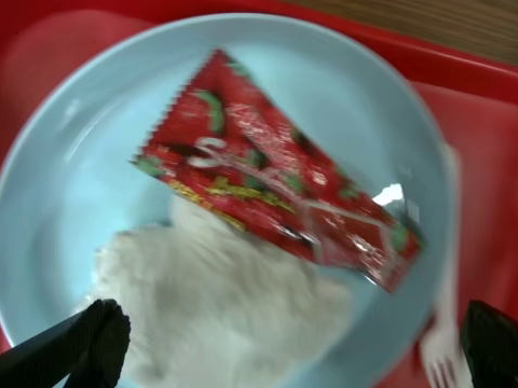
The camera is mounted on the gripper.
To be level with the fork, the gripper must still advance 7.3 cm.
The gap between the jaw tips and the plate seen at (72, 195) is about 9.3 cm.
Relative to the gripper, the fork is on the right.
Measured in the wrist cam image, the fork's vertical distance from the end effector's aim line is 11.1 cm down.
